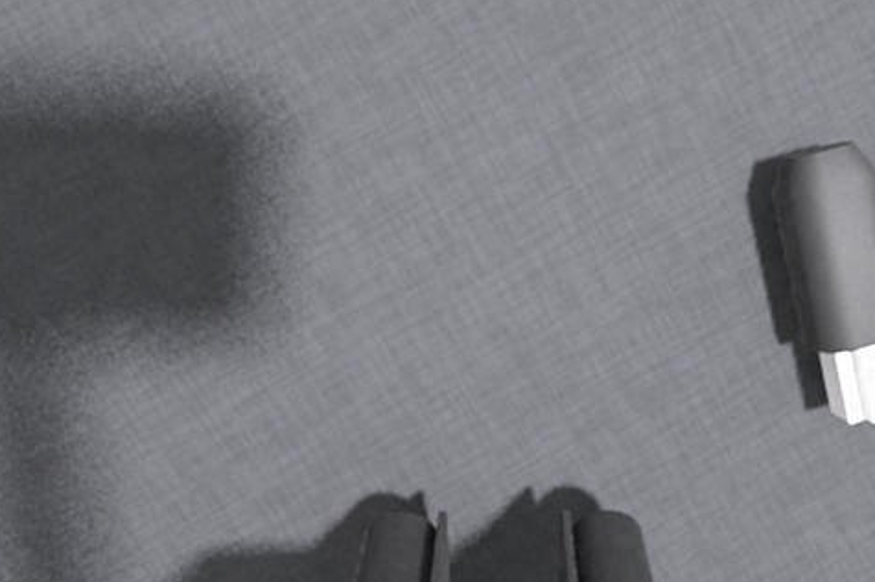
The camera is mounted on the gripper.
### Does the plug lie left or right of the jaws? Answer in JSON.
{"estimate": "right"}

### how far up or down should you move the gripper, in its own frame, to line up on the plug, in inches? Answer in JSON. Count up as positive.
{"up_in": 1.9}

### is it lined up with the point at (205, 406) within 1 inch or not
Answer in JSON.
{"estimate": false}

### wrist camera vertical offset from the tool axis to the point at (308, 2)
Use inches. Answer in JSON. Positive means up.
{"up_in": 3.6}

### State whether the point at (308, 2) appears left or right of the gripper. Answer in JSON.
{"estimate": "left"}

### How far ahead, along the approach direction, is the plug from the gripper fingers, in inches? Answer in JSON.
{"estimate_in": 0.6}

